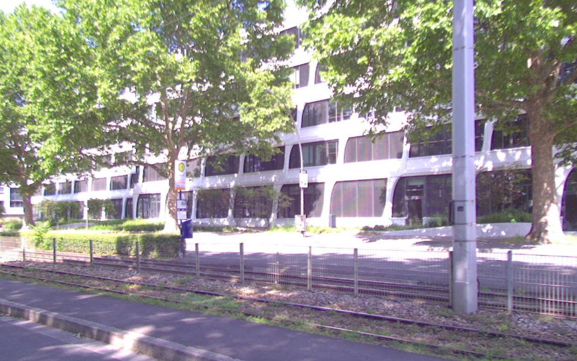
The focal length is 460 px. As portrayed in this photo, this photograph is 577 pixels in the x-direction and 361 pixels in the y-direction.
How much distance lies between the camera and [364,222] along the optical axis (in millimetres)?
38162

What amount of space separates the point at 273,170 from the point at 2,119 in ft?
84.3

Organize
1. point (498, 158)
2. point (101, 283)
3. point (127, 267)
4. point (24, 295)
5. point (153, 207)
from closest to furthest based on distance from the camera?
point (24, 295) < point (101, 283) < point (127, 267) < point (498, 158) < point (153, 207)

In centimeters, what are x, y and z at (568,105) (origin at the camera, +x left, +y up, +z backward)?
(-1162, 300, -2036)

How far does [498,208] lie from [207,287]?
71.9ft

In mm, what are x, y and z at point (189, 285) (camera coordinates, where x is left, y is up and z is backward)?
(2235, -2302, -10278)

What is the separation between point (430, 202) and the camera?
115 feet

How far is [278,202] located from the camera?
125ft

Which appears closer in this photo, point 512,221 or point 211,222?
point 512,221

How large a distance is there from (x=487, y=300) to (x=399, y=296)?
6.40ft

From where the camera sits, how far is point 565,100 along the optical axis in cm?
2155

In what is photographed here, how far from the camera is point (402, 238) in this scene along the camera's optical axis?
25.1m

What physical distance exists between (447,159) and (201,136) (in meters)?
18.9

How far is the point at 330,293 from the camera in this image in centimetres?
948

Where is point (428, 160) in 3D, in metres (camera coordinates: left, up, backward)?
(-10.26, 1.37, -35.25)

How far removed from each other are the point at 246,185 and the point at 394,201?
1547 cm

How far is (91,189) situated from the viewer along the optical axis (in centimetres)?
7618

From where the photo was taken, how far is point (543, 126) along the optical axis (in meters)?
20.4

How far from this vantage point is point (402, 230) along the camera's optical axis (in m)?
28.9

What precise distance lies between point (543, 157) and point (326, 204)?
21.6m

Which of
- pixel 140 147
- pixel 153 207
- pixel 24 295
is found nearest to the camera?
pixel 24 295

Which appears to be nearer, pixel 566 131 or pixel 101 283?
pixel 101 283

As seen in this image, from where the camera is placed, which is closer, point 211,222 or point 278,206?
point 278,206
